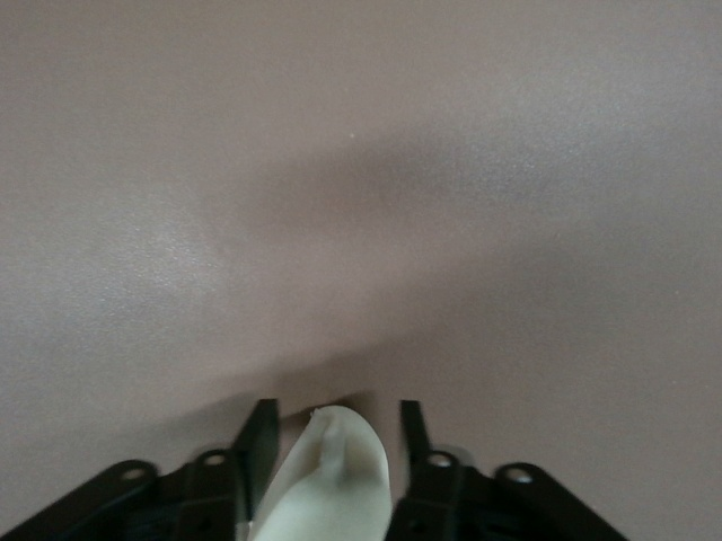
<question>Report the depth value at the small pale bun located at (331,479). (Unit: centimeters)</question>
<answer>14.7cm.</answer>
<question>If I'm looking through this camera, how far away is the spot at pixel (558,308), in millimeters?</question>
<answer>185mm.</answer>
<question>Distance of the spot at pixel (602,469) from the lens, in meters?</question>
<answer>0.196m.</answer>
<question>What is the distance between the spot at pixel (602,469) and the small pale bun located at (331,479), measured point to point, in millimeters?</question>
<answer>130mm.</answer>
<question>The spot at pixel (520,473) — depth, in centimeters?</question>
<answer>10.9cm.</answer>
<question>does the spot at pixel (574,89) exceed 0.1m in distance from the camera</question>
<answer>Yes.</answer>
